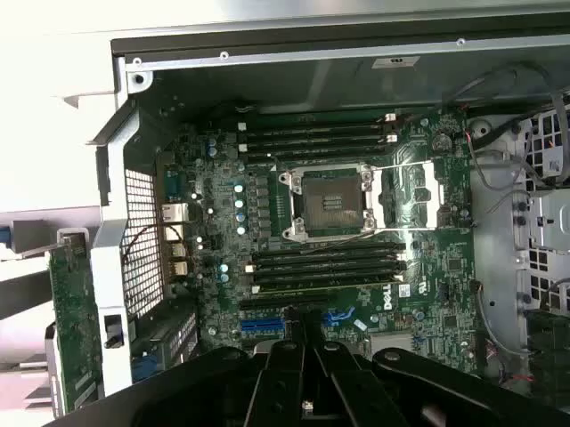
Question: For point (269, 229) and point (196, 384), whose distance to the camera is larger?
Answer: Point (269, 229).

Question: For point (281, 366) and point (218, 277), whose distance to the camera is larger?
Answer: Point (218, 277).

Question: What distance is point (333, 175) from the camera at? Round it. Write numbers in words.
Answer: Thirty-five centimetres.

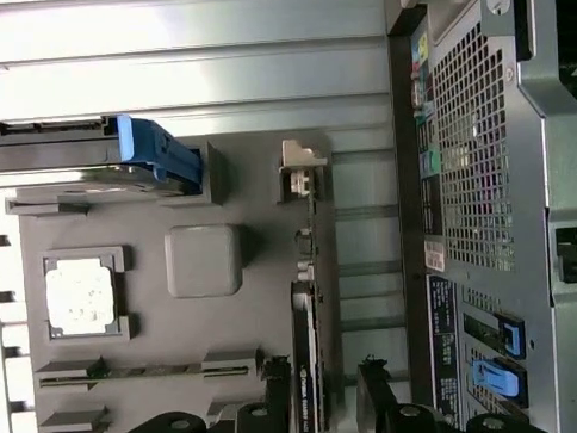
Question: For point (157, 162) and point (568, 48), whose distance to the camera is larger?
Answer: Point (568, 48).

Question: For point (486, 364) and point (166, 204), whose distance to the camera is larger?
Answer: Point (166, 204).

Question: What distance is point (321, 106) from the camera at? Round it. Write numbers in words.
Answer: Thirty-three centimetres.

